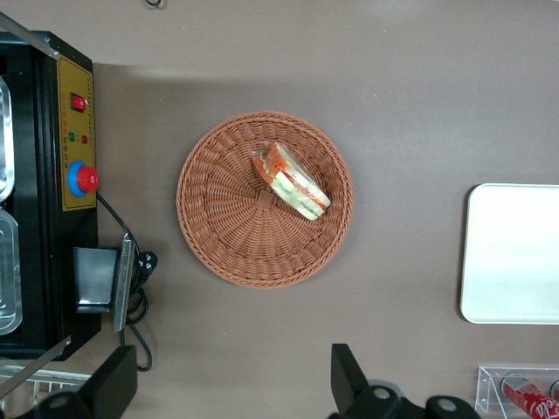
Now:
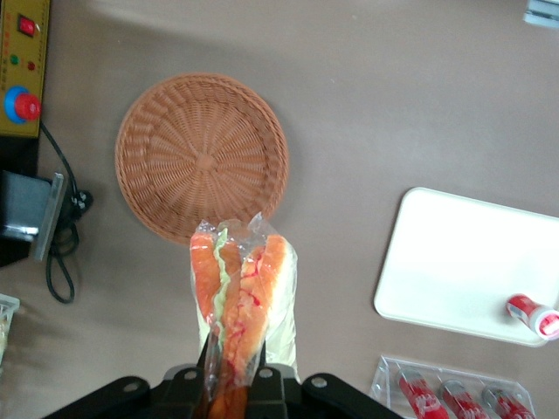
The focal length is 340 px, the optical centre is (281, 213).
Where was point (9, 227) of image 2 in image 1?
[82, 302]
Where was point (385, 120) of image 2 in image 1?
[434, 124]
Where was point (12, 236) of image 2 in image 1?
[86, 310]
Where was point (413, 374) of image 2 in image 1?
[520, 381]
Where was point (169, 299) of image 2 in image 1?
[249, 347]
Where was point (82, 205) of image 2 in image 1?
[149, 267]
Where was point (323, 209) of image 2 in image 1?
[390, 224]
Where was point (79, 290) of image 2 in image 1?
[155, 354]
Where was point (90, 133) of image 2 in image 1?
[144, 193]
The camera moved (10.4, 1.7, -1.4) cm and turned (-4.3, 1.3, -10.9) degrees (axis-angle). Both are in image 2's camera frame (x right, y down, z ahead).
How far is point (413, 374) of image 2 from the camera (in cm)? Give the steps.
Same point in image 1: (520, 381)
Lens distortion: small
With the camera's turn undone = (520, 381) rotated by (4.3, -1.3, 10.9) degrees = (468, 387)
Disparity in x = 468 - 413 = 55 px
Pixels from centre = 468 - 281 = 187 px
Depth = (focal length × move right - pixels from centre × move ahead) / disparity = (340 × 10.4 - 187 × (-1.4)) / 55 = (3536 - (-261.8)) / 55 = 3797.8 / 55 = 69.1 cm
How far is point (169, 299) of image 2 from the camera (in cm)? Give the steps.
Same point in image 1: (249, 347)
Lens distortion: small
With the camera's turn undone = (249, 347) rotated by (4.3, -1.3, 10.9) degrees = (220, 310)
Disparity in x = 220 - 169 = 51 px
Pixels from centre = 220 - 281 = -61 px
Depth = (focal length × move right - pixels from centre × move ahead) / disparity = (340 × 10.4 - (-61) × (-1.4)) / 51 = (3536 - 85.4) / 51 = 3450.6 / 51 = 67.7 cm
